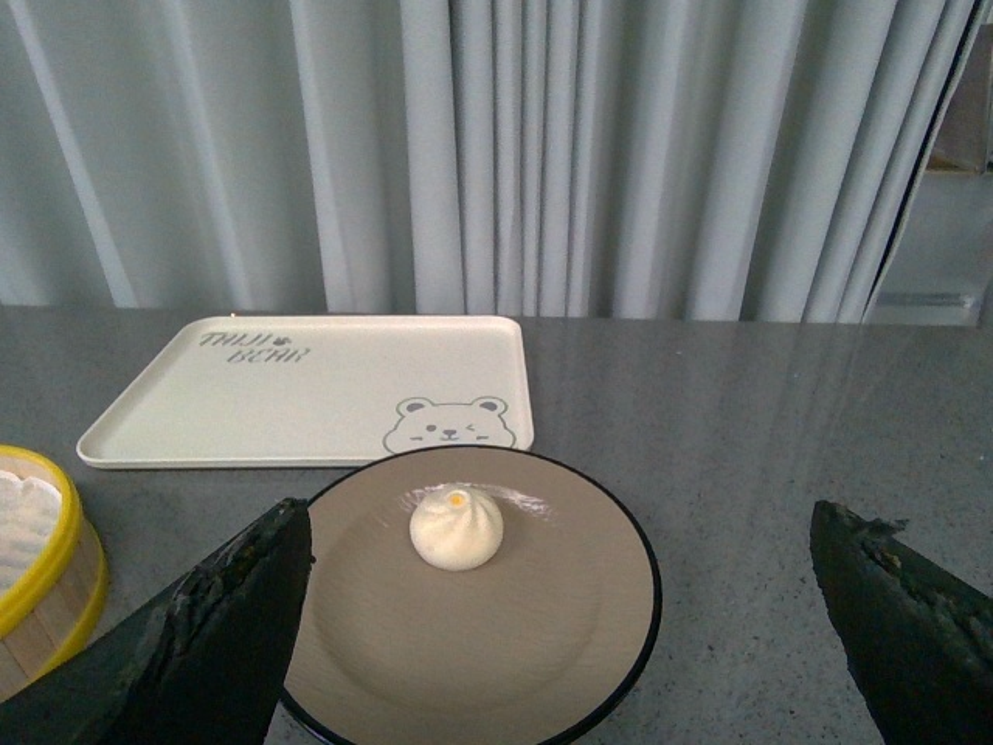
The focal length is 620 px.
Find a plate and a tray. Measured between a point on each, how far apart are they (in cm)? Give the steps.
Plate: pixel (515, 651), depth ≈ 33.7 cm
Tray: pixel (284, 391), depth ≈ 59.9 cm
Offset in the image plane ≈ 25.6 cm
Depth offset = 59.9 - 33.7 = 26.2 cm
Distance = sqrt(offset in the image plane^2 + depth offset^2) = sqrt(25.6^2 + 26.2^2) = 36.6 cm
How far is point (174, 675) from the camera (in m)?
0.07
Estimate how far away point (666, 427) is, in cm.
55.4
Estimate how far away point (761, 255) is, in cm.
74.3
